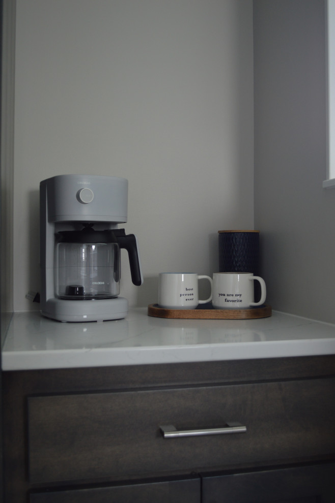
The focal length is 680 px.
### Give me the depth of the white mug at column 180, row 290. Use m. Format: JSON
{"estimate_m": 1.6}

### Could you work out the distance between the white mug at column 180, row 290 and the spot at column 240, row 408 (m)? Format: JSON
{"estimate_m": 0.4}

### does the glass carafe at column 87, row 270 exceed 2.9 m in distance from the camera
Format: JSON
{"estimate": false}

